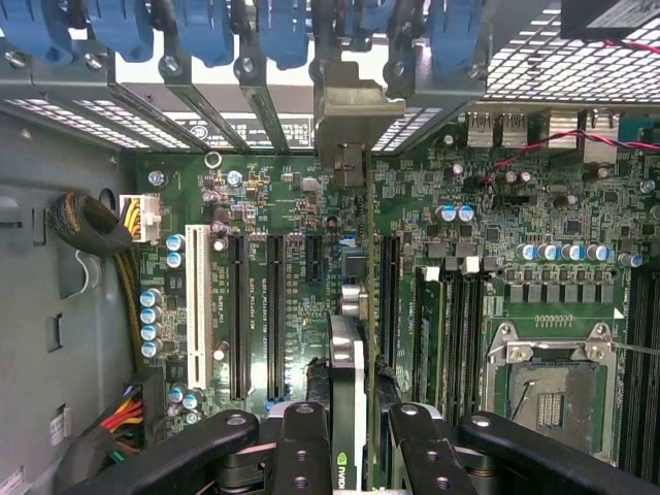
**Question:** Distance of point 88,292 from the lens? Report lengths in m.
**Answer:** 0.183

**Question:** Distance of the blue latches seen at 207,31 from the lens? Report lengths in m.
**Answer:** 0.095

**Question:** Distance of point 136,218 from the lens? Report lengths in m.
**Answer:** 0.192

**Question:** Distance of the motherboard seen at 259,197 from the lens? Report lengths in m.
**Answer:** 0.219

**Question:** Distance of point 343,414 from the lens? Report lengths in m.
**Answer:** 0.133

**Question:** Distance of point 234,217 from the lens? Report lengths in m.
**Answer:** 0.219

